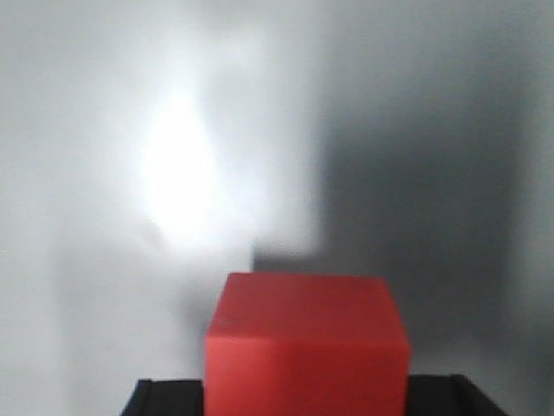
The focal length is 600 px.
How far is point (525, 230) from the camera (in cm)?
14.8
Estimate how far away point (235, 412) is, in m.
0.100
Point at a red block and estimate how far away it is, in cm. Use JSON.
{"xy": [306, 350], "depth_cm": 9.8}
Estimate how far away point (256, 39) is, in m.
0.139
